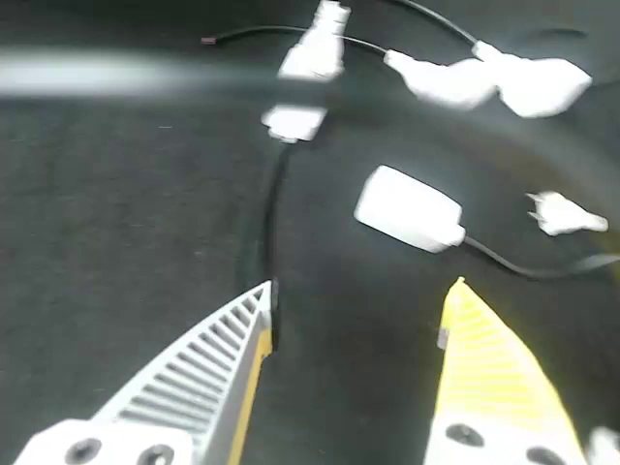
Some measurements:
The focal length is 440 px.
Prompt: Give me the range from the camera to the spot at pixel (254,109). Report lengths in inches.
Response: ~10.3in

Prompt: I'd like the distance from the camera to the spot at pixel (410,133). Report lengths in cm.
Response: ~27.6cm

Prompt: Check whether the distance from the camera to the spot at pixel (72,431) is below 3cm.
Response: Nope

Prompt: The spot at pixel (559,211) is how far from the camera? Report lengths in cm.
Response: ~26.5cm

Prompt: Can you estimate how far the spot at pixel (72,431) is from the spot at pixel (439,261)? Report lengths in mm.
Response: ~212mm

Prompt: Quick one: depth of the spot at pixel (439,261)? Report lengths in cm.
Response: ~24.9cm

